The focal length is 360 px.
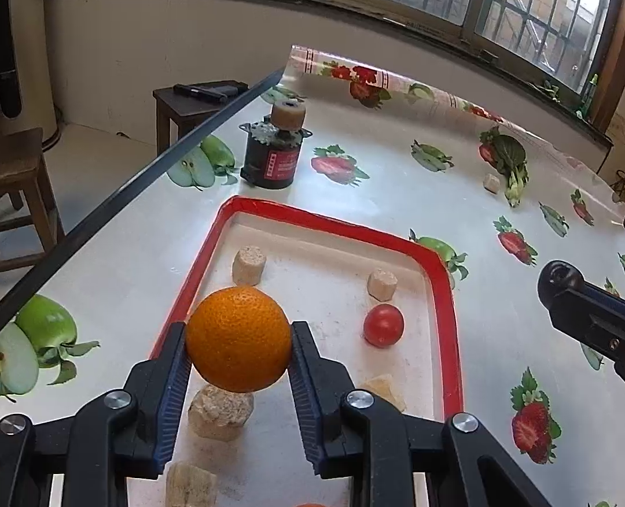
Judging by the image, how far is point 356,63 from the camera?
513 mm

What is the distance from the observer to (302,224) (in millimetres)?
317

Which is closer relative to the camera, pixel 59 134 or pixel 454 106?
pixel 454 106

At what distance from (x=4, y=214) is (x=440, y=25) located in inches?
76.06

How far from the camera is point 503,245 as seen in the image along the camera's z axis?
42.2 cm

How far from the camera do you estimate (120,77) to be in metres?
1.407

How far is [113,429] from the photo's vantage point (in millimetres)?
63

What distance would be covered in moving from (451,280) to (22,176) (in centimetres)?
96.0

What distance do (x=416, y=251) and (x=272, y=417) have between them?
0.197 metres

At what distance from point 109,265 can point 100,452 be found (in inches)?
8.55

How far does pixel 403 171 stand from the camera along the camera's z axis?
1.571ft

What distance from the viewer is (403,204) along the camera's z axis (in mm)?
419

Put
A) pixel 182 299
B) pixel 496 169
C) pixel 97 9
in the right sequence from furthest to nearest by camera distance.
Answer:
pixel 97 9 → pixel 496 169 → pixel 182 299

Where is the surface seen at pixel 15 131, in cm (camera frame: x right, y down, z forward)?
(-143.9, -61.4, 123.4)

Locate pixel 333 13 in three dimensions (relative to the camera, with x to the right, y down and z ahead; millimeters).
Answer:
(120, -869, 1099)

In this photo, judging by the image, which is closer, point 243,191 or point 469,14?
point 243,191

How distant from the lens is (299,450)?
0.199 meters

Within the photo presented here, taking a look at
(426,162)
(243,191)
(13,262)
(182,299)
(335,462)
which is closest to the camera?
(335,462)

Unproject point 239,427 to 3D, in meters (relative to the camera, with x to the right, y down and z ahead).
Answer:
(-0.037, 0.100, 0.184)

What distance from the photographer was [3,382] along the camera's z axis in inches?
5.93

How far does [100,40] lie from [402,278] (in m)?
1.783

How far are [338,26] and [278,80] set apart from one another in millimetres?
757

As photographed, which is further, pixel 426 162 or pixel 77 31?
pixel 77 31
